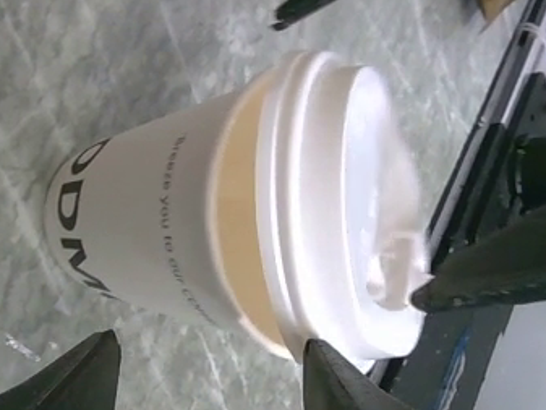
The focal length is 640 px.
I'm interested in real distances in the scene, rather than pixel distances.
The distance from the spot at (91,208) to the spot at (279,17) is 0.090 m.
Along the camera's viewing axis, the spot at (366,221) is 0.161 m out.
The real-world distance between the spot at (478,394) and the spot at (383,289) is approximately 0.402 m.
With the spot at (383,289) set to zero depth, the spot at (478,394) sits at 0.352 m.
Seen from the camera, of the spot at (345,164) and the spot at (91,208) the further one is the spot at (91,208).
